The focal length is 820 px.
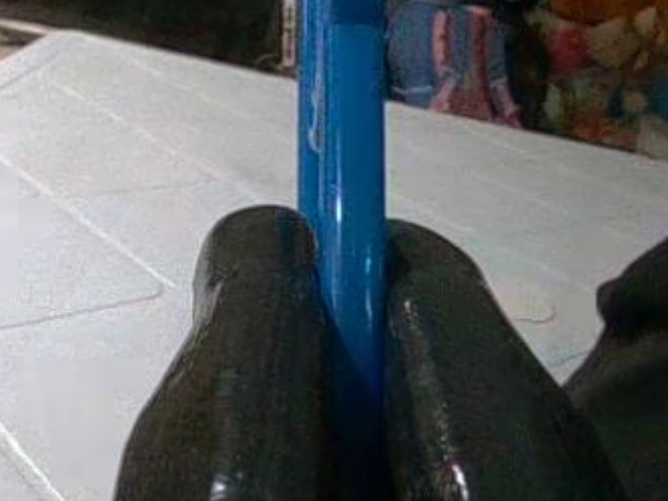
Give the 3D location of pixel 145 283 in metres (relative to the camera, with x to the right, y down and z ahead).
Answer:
(-0.092, 0.016, 0.391)

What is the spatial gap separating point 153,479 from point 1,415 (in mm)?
254

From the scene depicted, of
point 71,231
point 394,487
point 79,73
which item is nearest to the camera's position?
point 394,487

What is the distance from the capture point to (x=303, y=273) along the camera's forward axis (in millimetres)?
79

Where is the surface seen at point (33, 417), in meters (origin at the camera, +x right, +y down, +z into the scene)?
(-0.109, 0.060, 0.291)

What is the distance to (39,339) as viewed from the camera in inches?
13.10

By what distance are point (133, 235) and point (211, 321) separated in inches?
14.76

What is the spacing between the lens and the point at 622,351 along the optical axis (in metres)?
0.291

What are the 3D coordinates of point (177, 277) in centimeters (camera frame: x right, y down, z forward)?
(-7.9, 1.3, 40.5)

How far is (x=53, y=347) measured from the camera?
0.330 m

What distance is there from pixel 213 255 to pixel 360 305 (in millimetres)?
18

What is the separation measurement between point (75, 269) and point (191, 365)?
0.340 meters

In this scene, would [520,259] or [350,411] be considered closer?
[350,411]

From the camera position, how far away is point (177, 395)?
6.5 cm

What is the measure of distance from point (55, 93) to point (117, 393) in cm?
38.3

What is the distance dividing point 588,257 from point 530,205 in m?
0.081

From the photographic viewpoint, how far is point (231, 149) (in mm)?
593

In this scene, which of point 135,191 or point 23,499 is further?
point 135,191

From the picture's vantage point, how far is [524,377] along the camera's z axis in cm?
6.8

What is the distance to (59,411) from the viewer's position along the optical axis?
298 mm

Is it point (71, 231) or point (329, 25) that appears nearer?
point (329, 25)

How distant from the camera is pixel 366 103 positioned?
0.267 ft

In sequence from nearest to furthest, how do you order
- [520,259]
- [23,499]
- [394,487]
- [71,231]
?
[394,487]
[23,499]
[71,231]
[520,259]
